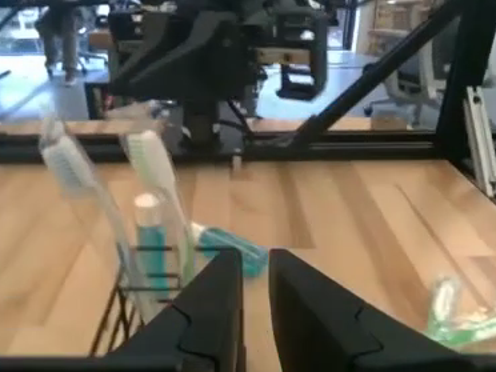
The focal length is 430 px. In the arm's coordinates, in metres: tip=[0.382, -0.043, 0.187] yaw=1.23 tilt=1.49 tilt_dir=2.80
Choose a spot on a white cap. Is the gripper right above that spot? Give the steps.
White cap: at (148, 204)
Going straight down, the gripper lands: below the picture
Gap right in the picture ~ -0.045 m
Gap up in the picture ~ 0.100 m
Picture right, in the arm's axes = (cos(yaw), sin(yaw)) = (cos(1.23), sin(1.23)) = (0.334, 0.942)
Picture up, in the arm's axes = (-sin(yaw), cos(yaw)) = (-0.942, 0.334)
Move = gap right * picture right + gap up * picture up = -0.045 * (0.334, 0.942) + 0.100 * (-0.942, 0.334) = (-0.109, -0.009) m
Target = tip + move = (0.382, -0.043) + (-0.109, -0.009) = (0.273, -0.052) m
Distance to move = sqrt((-0.109)**2 + (-0.009)**2) = 0.109 m
Lined up (within 0.02 m)? 0.109 >= 0.02, so no
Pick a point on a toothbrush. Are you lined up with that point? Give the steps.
Toothbrush: at (148, 152)
Going straight down, the gripper lands: below the picture
Gap right in the picture ~ -0.042 m
Gap up in the picture ~ 0.097 m
Picture right, in the arm's axes = (cos(yaw), sin(yaw)) = (cos(1.23), sin(1.23)) = (0.334, 0.942)
Picture up, in the arm's axes = (-sin(yaw), cos(yaw)) = (-0.942, 0.334)
Move = gap right * picture right + gap up * picture up = -0.042 * (0.334, 0.942) + 0.097 * (-0.942, 0.334) = (-0.105, -0.007) m
Target = tip + move = (0.382, -0.043) + (-0.105, -0.007) = (0.277, -0.050) m
Distance to move = sqrt((-0.105)**2 + (-0.007)**2) = 0.105 m
Lined up (within 0.02 m)? 0.105 >= 0.02, so no
